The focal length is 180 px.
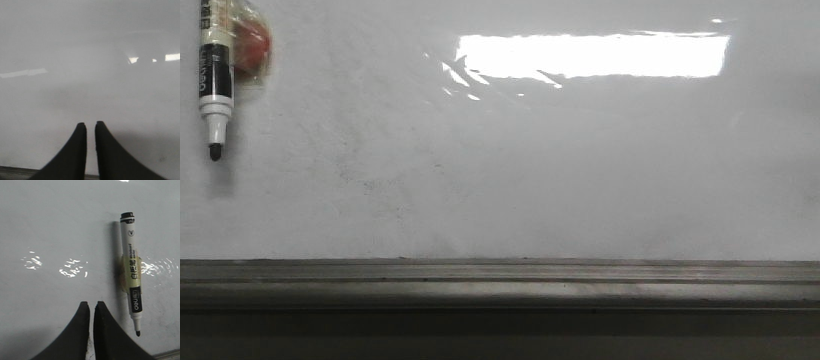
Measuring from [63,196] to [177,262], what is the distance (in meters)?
0.170

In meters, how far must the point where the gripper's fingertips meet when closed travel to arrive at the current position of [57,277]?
0.082

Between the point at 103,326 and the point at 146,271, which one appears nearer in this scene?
the point at 103,326

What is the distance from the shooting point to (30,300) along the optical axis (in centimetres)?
18.1

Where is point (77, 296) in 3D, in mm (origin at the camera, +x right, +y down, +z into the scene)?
(-13, 29, 199)

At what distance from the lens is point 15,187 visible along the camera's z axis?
0.164 m

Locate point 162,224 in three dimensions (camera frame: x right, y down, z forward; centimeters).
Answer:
(9.1, -5.7, 23.1)

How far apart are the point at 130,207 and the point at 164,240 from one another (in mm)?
64

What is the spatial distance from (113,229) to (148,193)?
6.4 cm

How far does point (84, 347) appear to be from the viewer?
72 millimetres

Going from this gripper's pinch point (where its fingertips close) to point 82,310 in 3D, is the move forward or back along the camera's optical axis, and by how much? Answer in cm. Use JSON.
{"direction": "back", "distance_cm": 1.8}

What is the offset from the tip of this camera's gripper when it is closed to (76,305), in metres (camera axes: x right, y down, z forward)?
(-0.016, 0.009, 0.082)

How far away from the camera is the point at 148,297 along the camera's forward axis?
0.775ft

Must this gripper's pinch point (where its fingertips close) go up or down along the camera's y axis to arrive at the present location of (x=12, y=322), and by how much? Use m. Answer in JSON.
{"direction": "down", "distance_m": 0.021}

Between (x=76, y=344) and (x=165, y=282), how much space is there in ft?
0.664

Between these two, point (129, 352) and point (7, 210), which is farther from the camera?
point (7, 210)

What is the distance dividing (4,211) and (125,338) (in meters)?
0.147

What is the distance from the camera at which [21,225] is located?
170mm

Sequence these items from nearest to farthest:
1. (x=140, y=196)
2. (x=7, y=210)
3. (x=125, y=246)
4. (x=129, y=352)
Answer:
(x=129, y=352), (x=7, y=210), (x=125, y=246), (x=140, y=196)

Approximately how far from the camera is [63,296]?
0.193 m

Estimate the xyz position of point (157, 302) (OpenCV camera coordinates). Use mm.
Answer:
(88, 43, 243)

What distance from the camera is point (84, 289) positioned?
0.201 metres

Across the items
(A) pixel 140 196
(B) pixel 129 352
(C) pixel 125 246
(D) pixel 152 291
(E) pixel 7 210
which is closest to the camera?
(B) pixel 129 352

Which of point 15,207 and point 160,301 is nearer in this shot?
point 15,207

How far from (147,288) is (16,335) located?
0.156 metres

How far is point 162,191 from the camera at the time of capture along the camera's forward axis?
0.740 ft

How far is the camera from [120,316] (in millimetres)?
223
